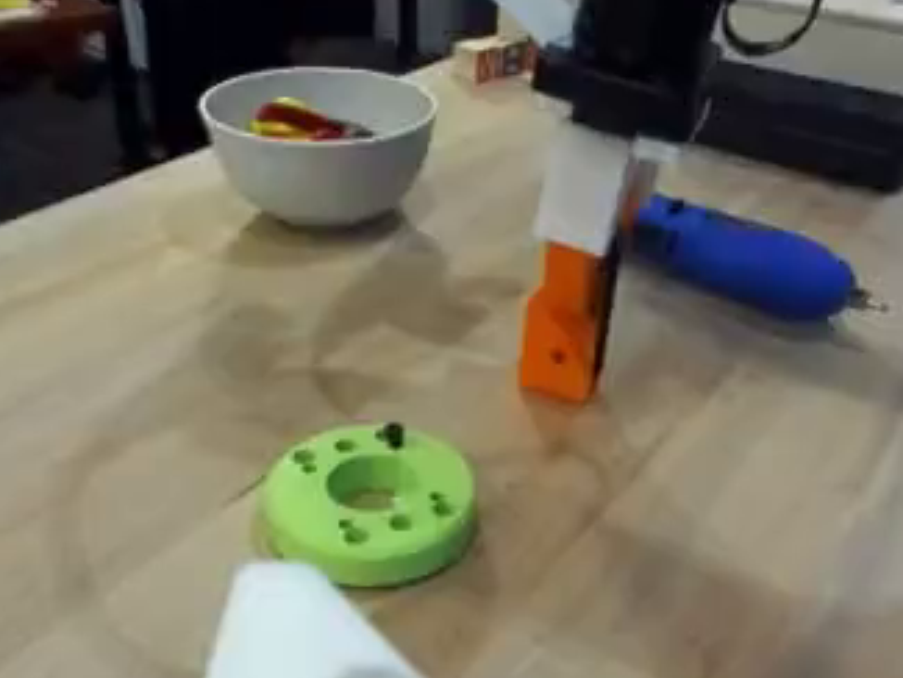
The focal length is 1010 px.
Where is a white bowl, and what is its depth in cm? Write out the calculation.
Location: (334, 182)
Edges: (215, 145), (429, 145)
Span in pixels = 429 − 215 = 214 px
Real span ≈ 13.1 cm
Distance from the camera = focal length × real span / span in pixels = 1010 × 13.1 / 214 = 61.8 cm
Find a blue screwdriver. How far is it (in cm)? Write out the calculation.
Location: (743, 259)
Edges: (746, 305), (771, 228)
Span in pixels = √((771 − 746)² + (305 − 228)²) = 81 px
Real span ≈ 4.6 cm
Distance from the camera = focal length × real span / span in pixels = 1010 × 4.6 / 81 = 57.4 cm
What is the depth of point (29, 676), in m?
0.359
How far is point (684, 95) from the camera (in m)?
0.402
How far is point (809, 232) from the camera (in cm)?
70.4
